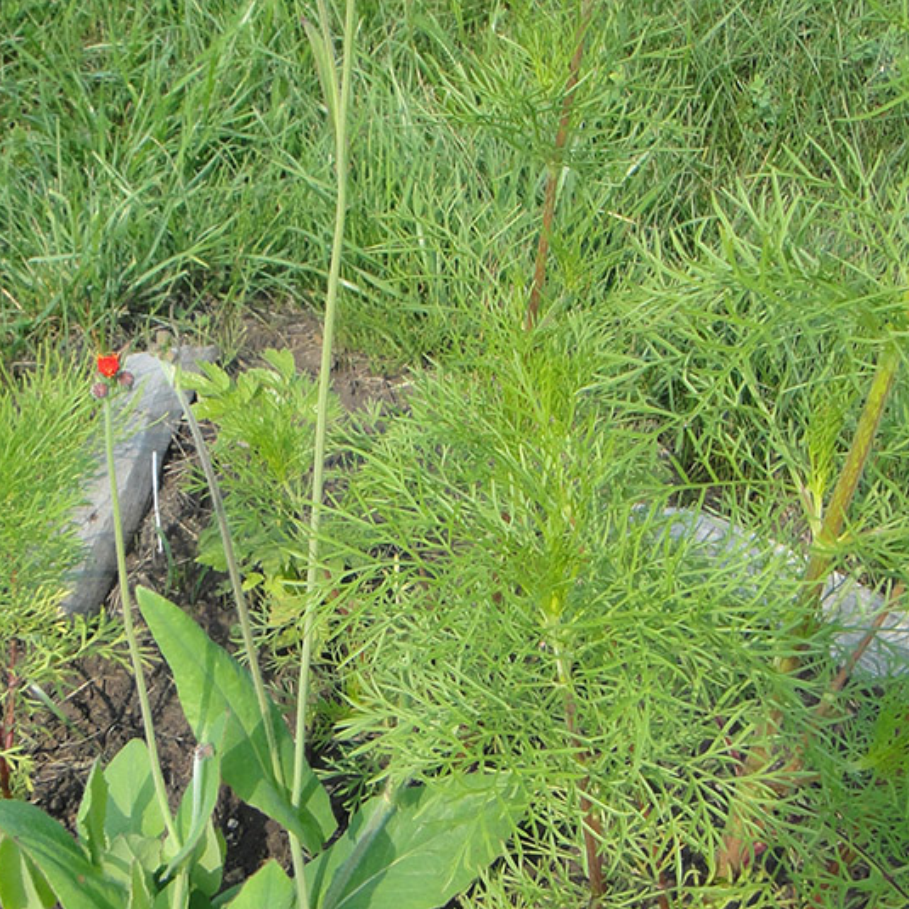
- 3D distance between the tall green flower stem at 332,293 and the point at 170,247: 54.8 cm
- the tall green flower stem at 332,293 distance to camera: 77.9 cm
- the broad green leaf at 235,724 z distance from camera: 90.6 cm
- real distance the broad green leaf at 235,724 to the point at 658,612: 22.9 cm
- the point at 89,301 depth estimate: 128.3 cm
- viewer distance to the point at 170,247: 131.4 cm
